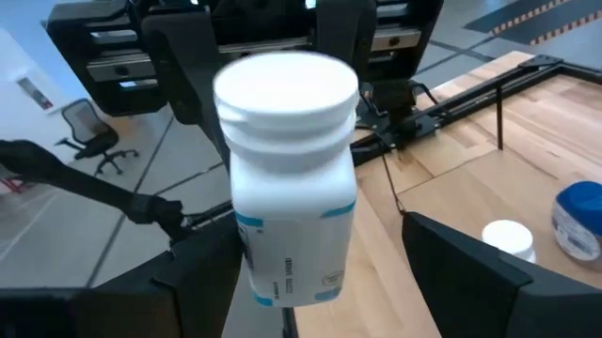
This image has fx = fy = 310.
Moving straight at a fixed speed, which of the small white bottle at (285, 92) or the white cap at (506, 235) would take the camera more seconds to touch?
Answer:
The white cap
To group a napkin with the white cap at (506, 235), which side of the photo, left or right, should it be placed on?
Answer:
Right
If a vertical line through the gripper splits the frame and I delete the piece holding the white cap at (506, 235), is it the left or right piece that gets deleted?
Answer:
Right
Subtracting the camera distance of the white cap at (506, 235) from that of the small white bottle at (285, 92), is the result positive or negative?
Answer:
Negative
